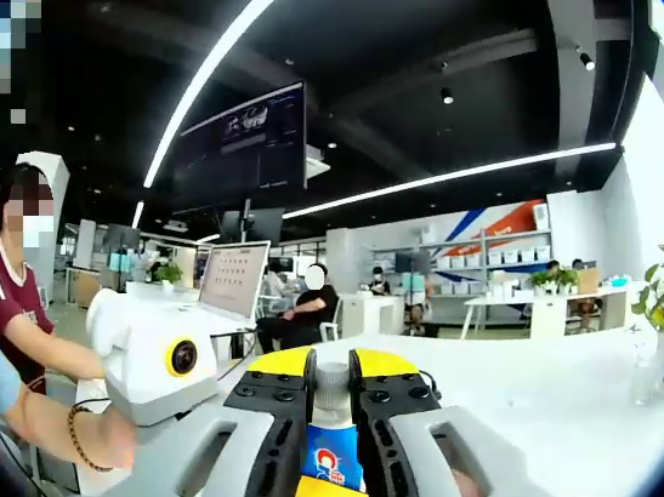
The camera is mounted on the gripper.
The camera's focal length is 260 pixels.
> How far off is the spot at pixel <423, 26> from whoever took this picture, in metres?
The camera is 1.503 metres from the spot at pixel <423, 26>.
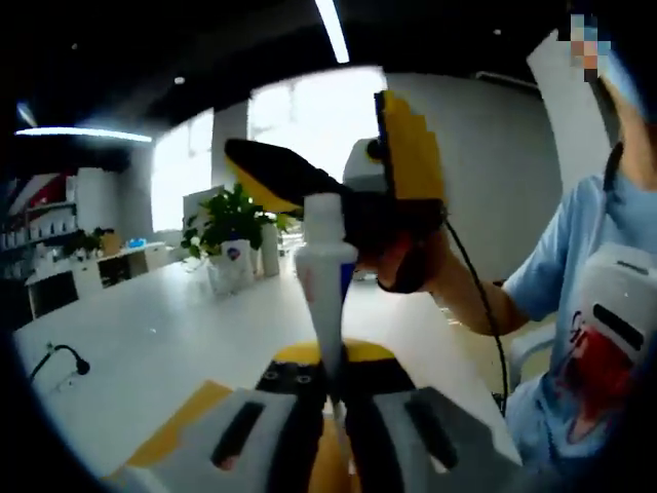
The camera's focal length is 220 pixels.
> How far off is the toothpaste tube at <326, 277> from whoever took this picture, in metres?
The camera is 0.075 metres from the toothpaste tube at <326, 277>.
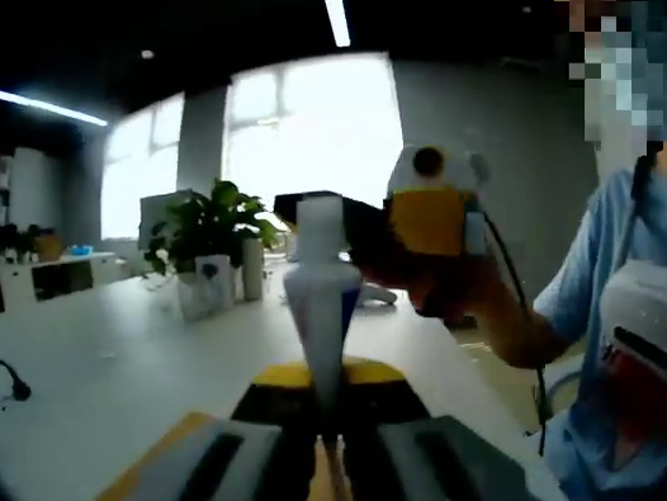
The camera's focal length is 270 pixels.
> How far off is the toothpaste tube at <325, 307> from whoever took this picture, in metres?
The camera is 0.090 metres from the toothpaste tube at <325, 307>.
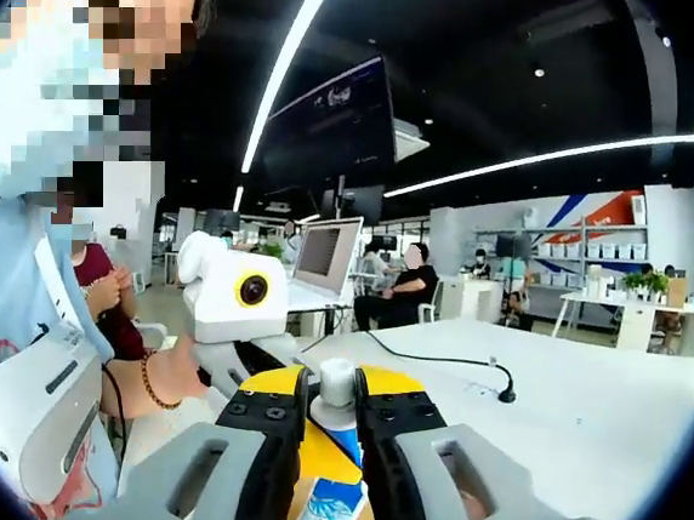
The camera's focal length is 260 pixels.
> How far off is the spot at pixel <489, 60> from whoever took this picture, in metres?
The camera is 1.631 metres from the spot at pixel <489, 60>.
